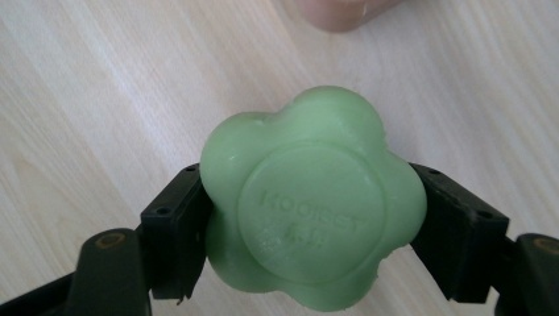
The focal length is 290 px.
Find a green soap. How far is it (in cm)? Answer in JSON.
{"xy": [317, 195], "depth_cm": 6.8}
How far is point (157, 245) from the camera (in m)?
0.066
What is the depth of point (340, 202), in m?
0.068
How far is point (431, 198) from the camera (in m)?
0.079
